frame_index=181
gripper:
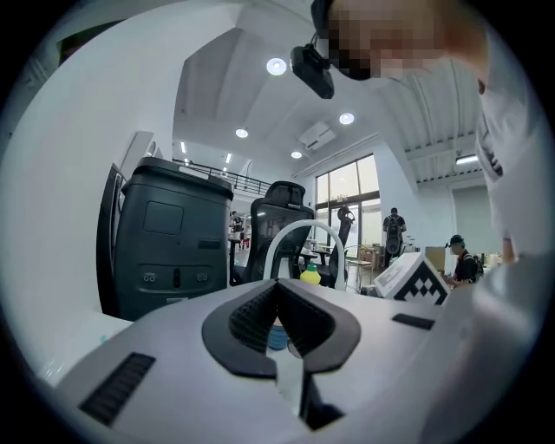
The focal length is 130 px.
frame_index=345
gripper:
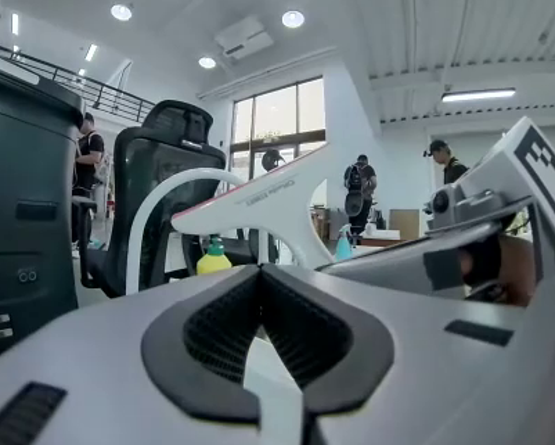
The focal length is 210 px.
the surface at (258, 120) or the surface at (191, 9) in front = The surface at (191, 9).
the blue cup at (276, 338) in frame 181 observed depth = 0.25 m.
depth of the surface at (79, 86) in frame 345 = 2.91 m.
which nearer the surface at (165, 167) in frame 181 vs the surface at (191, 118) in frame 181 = The surface at (165, 167) in frame 181.
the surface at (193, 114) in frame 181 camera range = 3.47 m.
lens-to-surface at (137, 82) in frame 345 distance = 3.95 m.
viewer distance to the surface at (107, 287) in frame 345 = 0.62 m.
